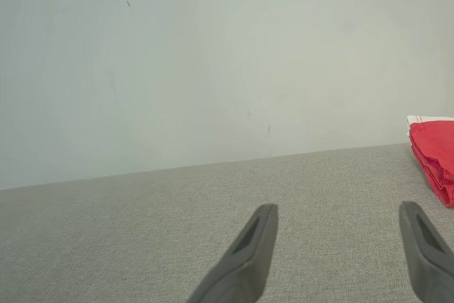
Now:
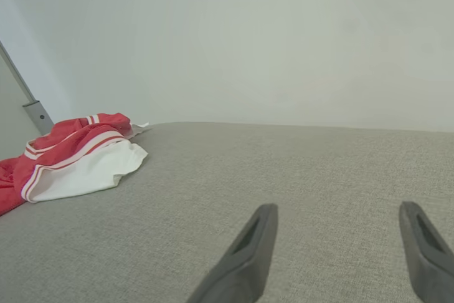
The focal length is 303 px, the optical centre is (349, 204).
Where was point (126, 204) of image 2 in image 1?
out of view
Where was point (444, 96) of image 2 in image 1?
[262, 129]
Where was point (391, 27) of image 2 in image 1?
[200, 76]
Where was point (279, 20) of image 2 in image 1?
[90, 76]
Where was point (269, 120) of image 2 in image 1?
[100, 173]
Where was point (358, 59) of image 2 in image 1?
[178, 105]
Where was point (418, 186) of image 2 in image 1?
[215, 204]
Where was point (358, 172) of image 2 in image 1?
[167, 203]
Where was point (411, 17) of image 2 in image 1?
[216, 67]
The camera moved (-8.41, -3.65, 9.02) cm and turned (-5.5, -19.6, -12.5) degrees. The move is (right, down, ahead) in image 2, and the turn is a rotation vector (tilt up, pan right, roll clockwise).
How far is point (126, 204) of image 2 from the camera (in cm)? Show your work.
Match in image 1: out of view, so can't triangulate
Estimated depth ≈ 31.1 cm
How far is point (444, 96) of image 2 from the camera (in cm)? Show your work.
Match in image 1: (262, 129)
Lens distortion: small
Without the rotation = (262, 129) rotated by (5.5, 19.6, 12.5) degrees = (388, 94)
Disparity in x = 388 - 444 = -56 px
Pixels from centre = 388 - 349 = 39 px
Depth = (focal length · move right - pixels from centre · move ahead) / disparity = (303 · (-8.41) - 39 · 9.02) / (-56) = (-2548.23 - 351.78) / (-56) = -2900.01 / (-56) = 51.8 cm
